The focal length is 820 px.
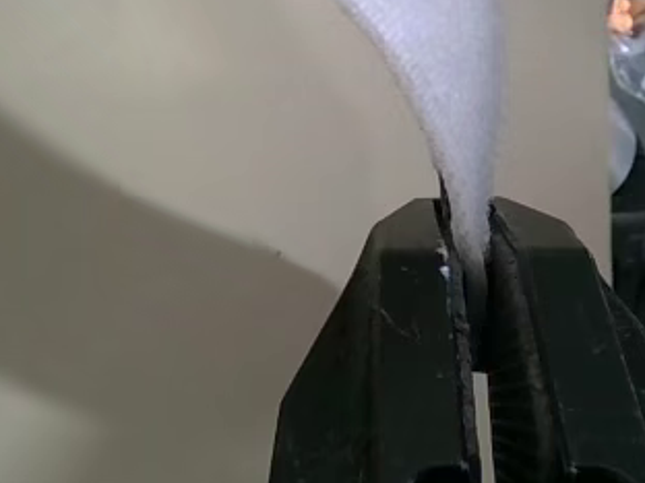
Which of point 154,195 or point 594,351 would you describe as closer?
point 594,351

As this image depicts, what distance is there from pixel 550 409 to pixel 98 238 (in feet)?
0.201

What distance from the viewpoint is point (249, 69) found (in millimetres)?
124

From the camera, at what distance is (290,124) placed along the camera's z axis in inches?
4.94

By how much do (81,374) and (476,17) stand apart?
2.35 inches

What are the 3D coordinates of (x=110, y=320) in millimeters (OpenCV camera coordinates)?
(-25, 9, 101)

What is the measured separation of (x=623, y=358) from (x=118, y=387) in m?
0.058

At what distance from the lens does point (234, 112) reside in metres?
0.120

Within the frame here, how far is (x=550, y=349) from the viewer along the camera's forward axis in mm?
68

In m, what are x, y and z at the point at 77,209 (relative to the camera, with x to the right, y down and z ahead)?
(-0.030, -0.004, 0.102)

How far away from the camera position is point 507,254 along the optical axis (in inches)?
3.13

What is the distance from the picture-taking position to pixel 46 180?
3.98 inches

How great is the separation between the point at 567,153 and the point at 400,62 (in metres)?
0.105

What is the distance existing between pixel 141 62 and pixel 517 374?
7.0cm

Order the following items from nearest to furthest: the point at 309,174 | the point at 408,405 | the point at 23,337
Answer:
the point at 408,405
the point at 23,337
the point at 309,174

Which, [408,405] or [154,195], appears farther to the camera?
[154,195]

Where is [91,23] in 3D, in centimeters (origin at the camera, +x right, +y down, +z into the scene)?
(-3.1, -3.0, 11.1)

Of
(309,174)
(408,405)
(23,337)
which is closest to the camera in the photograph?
(408,405)

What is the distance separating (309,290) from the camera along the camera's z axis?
11.9 centimetres

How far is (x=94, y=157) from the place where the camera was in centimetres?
10.5

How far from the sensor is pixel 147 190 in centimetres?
10.9
